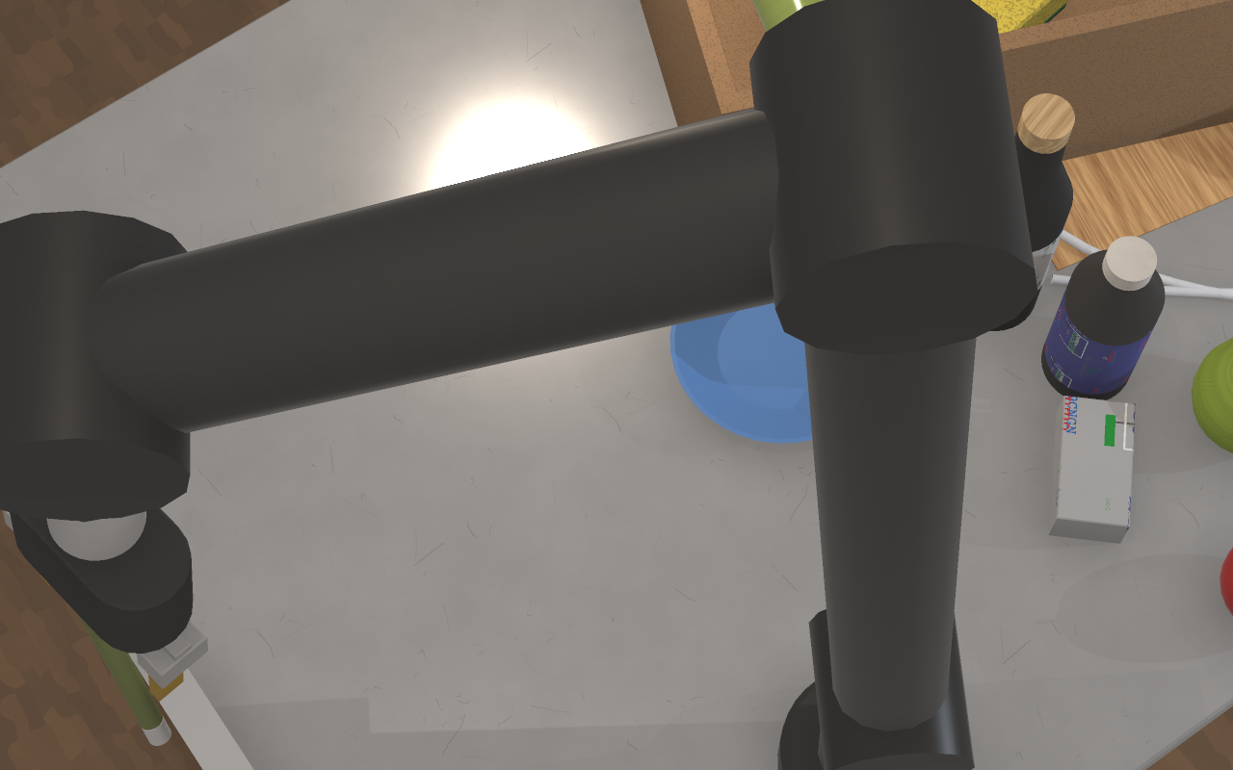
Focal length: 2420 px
Operator: The bottle located at column 1104, row 320 — depth? [meters] No need to be exact.
Robot: 1.5 metres.
Operator: The box located at column 1092, row 470 — depth? [meters] No need to be exact.
Robot: 1.5 metres.
Operator: Point column 344, row 284 — depth? [meters] No need to be exact.
Robot: 0.8 metres.
Operator: Point column 409, row 353 — depth? [meters] No need to be exact.
Robot: 0.8 metres.
